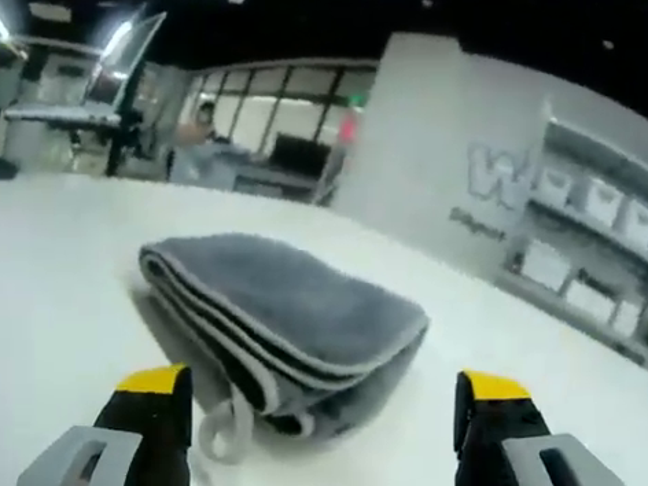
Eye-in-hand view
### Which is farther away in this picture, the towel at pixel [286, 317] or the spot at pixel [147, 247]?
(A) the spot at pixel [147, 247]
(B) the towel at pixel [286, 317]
(A)

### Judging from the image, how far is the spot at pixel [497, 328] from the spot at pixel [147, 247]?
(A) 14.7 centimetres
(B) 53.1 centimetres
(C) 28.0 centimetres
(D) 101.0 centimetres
(B)

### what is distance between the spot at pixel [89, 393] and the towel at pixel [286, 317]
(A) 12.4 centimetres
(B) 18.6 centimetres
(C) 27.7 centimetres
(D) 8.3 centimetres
(A)

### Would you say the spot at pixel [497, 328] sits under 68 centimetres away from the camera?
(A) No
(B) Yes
(B)

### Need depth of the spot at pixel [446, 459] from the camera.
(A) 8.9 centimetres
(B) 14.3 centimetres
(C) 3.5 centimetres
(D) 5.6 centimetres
(B)

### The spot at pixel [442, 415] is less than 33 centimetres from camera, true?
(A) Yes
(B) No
(A)

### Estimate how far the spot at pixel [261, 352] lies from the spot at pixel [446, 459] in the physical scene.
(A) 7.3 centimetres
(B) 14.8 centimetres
(B)

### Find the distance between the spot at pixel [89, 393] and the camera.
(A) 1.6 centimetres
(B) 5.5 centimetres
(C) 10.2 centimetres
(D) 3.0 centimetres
(C)

